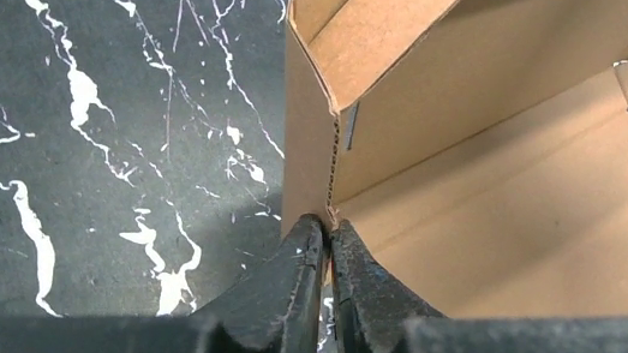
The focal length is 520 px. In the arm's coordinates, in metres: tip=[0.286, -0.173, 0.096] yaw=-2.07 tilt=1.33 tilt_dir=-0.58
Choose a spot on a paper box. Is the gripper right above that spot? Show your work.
Paper box: pixel (507, 202)
Where the gripper would land: (325, 231)
Offset right in the picture: about 0.096 m
Offset up in the picture: about 0.037 m
Picture right, in the arm's axes = (cos(yaw), sin(yaw)) = (cos(-2.07), sin(-2.07)) = (-0.479, -0.878)
Picture up, in the arm's axes = (-sin(yaw), cos(yaw)) = (0.878, -0.479)
Move = offset right * picture right + offset up * picture up = 0.096 * (-0.479, -0.878) + 0.037 * (0.878, -0.479) = (-0.013, -0.102) m
Target = tip + move = (0.286, -0.173) + (-0.013, -0.102) = (0.273, -0.275) m
Distance to move = sqrt((-0.013)^2 + (-0.102)^2) = 0.103 m
Lined up (within 0.02 m)? 0.103 >= 0.02, so no
